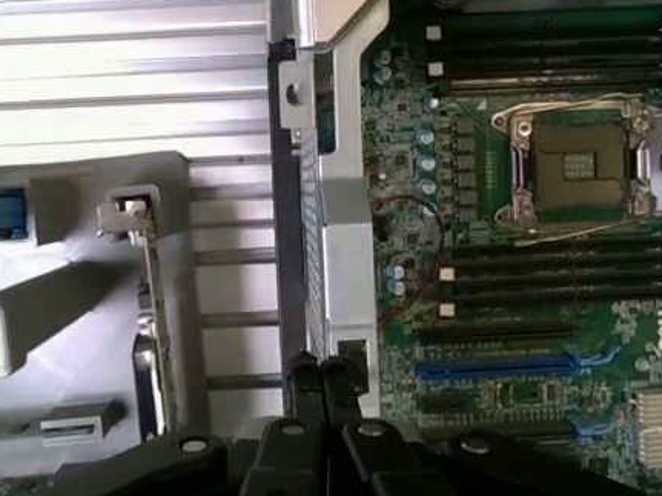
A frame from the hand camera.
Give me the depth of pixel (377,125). 35.5 centimeters
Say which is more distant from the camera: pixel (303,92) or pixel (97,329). pixel (97,329)
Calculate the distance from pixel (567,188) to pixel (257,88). 19.4 centimeters
